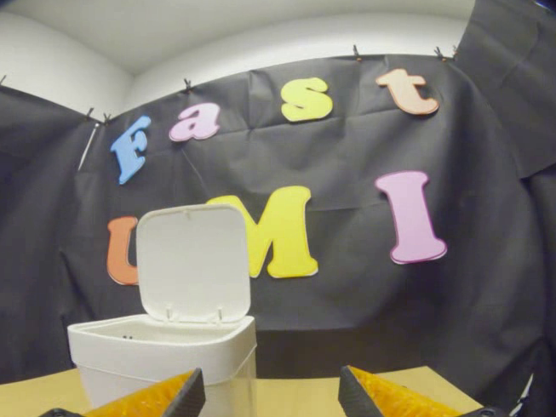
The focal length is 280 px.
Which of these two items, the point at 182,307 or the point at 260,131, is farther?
the point at 260,131

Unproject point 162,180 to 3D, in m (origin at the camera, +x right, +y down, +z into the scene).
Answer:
(-0.461, -0.141, 1.020)

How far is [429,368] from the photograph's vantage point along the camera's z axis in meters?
0.574

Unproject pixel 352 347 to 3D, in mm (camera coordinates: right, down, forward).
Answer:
(218, 444, 659)

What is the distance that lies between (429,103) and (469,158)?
0.886 feet

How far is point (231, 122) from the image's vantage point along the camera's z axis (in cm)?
104.7

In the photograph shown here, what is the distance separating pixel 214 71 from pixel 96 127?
895 millimetres

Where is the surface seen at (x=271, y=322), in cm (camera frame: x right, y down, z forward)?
(-2.0, 38.1, 73.8)

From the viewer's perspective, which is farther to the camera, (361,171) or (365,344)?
(361,171)

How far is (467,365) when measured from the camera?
53.6 centimetres

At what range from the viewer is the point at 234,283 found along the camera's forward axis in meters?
0.382

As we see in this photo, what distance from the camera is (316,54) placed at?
109.1 cm

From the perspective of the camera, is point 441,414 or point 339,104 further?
point 339,104

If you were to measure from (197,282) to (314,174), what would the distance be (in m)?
0.593

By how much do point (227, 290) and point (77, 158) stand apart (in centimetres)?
139.5

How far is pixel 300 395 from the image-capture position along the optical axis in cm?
53.9

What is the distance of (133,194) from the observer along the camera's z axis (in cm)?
103.0

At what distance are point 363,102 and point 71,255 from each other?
4.710 ft

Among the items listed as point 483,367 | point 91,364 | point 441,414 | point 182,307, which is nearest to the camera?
point 441,414

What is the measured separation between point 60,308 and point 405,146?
1584mm

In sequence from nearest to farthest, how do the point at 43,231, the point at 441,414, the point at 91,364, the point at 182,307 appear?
the point at 441,414, the point at 91,364, the point at 182,307, the point at 43,231

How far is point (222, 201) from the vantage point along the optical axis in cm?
91.4

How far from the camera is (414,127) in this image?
2.646 ft
